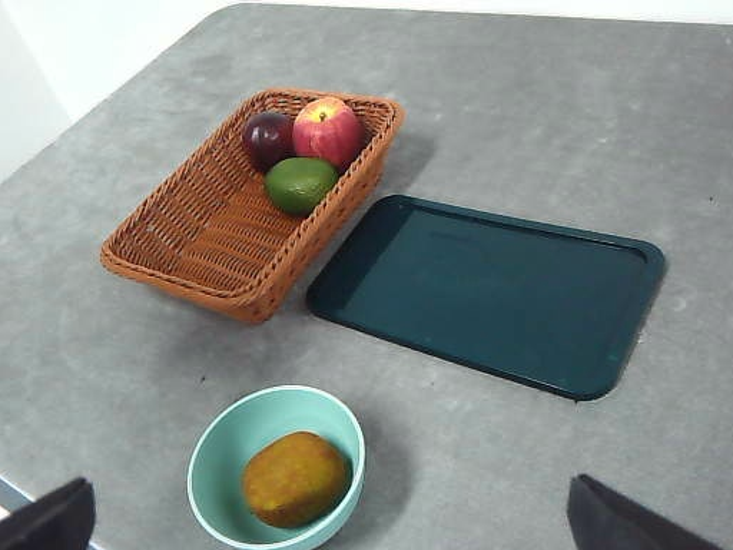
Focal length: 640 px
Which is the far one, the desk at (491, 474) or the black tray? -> The black tray
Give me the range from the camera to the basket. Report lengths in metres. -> Roughly 0.666 metres
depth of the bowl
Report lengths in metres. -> Roughly 0.439 metres
